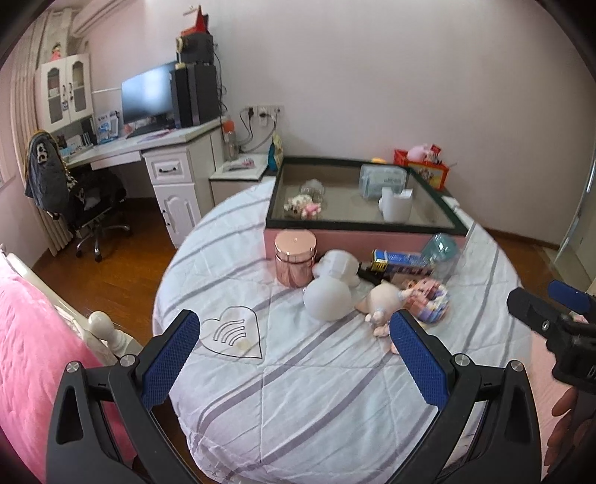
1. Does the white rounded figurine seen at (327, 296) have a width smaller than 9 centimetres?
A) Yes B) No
A)
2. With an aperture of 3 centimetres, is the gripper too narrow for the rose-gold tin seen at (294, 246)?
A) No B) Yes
B)
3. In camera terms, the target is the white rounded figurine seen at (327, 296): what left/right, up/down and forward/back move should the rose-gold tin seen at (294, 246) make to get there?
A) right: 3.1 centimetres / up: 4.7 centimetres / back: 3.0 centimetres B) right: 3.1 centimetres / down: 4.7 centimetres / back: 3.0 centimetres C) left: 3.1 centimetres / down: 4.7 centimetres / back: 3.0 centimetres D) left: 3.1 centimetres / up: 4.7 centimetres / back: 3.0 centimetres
B)
